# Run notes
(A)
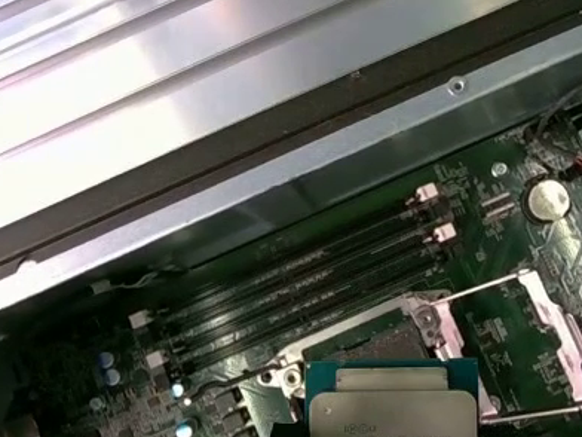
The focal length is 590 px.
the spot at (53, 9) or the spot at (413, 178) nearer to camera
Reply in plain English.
The spot at (413, 178) is closest.
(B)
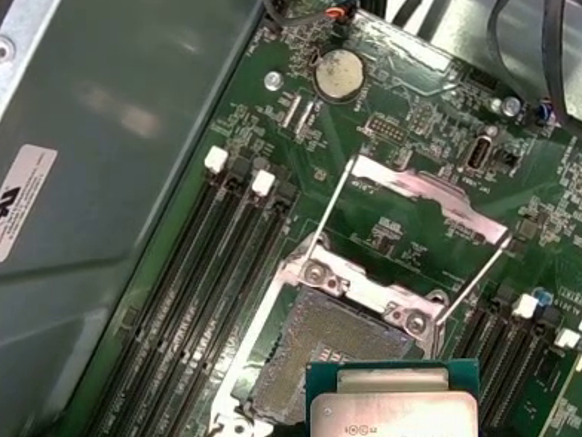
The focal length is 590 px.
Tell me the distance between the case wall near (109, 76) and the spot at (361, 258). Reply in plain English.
My estimate is 0.131 m.
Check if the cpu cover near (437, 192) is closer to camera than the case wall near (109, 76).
No.
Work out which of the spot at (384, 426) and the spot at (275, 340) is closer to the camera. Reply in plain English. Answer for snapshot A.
The spot at (384, 426), I think.
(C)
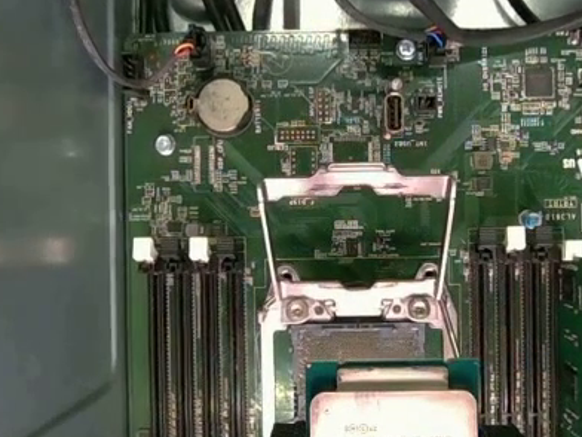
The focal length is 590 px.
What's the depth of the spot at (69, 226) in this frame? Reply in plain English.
That's 0.200 m.
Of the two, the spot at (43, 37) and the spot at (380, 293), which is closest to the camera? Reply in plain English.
It looks like the spot at (43, 37) is nearer.
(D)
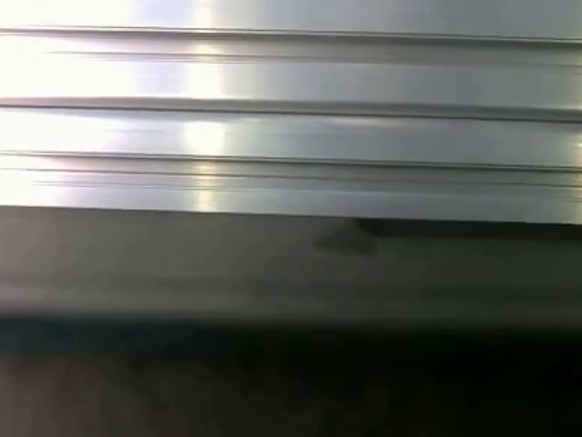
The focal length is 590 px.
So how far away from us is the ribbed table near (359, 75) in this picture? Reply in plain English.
Somewhere near 0.190 m.
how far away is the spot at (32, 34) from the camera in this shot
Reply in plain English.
The camera is 0.201 m from the spot at (32, 34).
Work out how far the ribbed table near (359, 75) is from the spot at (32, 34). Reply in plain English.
It comes to 0.108 m.
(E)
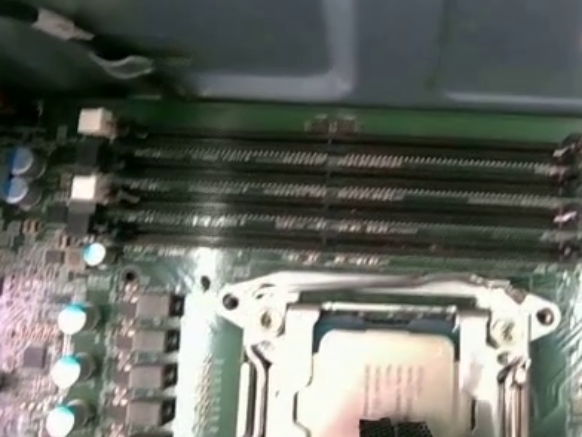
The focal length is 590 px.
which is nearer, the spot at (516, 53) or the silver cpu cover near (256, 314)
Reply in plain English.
That's the spot at (516, 53).
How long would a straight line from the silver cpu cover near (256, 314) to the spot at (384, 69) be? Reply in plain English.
Estimated: 0.079 m.
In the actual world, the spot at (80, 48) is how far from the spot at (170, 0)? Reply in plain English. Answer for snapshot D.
About 0.034 m.
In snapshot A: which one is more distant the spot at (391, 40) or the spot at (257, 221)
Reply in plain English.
Looks like the spot at (391, 40).
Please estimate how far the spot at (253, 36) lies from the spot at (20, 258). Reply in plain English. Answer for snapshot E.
Roughly 0.102 m in a straight line.
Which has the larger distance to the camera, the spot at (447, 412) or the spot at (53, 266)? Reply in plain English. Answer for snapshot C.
The spot at (53, 266) is further away.
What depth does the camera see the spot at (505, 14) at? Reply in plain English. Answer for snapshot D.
The spot at (505, 14) sits about 0.177 m away.
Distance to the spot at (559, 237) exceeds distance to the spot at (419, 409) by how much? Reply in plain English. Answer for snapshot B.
By about 0.096 m.
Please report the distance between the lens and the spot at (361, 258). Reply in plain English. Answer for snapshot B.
I'd estimate 0.245 m.
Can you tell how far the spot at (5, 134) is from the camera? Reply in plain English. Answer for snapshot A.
About 0.336 m from the camera.
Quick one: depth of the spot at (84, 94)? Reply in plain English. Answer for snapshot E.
Roughly 0.199 m.
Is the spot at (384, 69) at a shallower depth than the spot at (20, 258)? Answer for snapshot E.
Yes.
